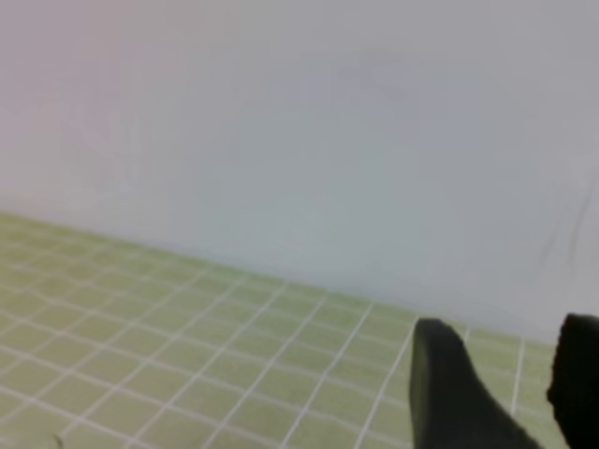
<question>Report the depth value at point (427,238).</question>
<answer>53.5 cm.</answer>
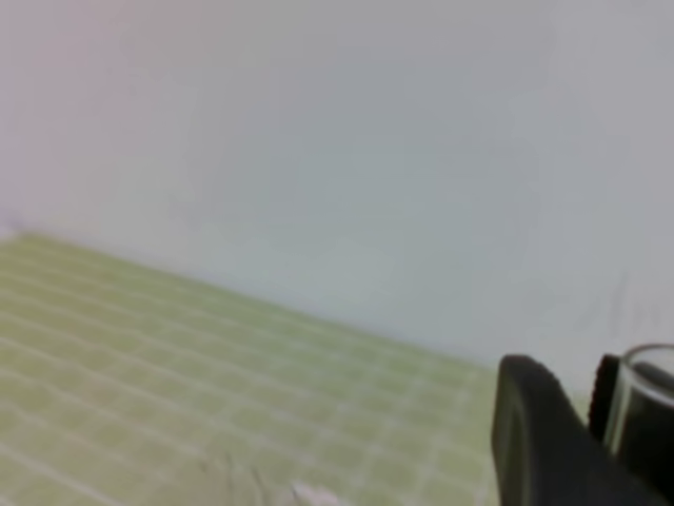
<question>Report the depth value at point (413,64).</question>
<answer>60.9 cm.</answer>
